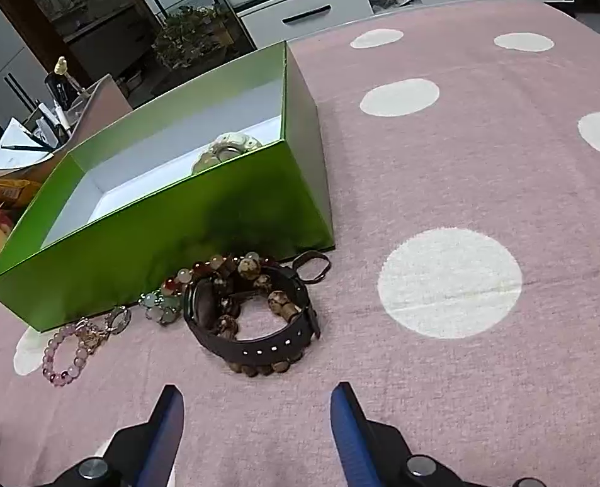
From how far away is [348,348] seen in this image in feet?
0.572

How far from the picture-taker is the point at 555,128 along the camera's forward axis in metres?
0.226

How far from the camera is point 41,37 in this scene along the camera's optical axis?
198.9cm

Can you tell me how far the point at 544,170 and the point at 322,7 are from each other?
1.729 meters

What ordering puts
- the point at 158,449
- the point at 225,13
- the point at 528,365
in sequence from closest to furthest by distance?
the point at 158,449 < the point at 528,365 < the point at 225,13

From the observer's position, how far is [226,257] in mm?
209

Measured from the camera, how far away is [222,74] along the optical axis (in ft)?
1.112

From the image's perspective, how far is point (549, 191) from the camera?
0.630ft

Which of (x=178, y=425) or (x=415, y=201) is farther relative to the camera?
(x=415, y=201)

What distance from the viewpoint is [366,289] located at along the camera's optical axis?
7.65 inches

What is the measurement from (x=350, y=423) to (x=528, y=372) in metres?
0.090

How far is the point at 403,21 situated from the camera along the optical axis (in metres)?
0.474

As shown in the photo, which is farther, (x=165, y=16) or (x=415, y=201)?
(x=165, y=16)

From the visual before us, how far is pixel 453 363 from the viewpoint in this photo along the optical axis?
5.89 inches

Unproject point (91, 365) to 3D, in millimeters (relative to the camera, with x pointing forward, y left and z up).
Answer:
(231, 144, -82)

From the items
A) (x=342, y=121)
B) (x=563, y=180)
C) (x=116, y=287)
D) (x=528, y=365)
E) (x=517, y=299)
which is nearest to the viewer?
(x=528, y=365)

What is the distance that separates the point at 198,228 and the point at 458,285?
13.9 cm

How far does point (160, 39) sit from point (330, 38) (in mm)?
1684

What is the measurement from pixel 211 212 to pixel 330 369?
0.329 ft

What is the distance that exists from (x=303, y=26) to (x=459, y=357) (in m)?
1.860

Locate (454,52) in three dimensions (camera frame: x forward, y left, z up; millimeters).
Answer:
(358, -168, 209)

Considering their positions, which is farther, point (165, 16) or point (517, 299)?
point (165, 16)

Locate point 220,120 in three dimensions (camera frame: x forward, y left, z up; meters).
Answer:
(0.373, 0.077, 0.126)
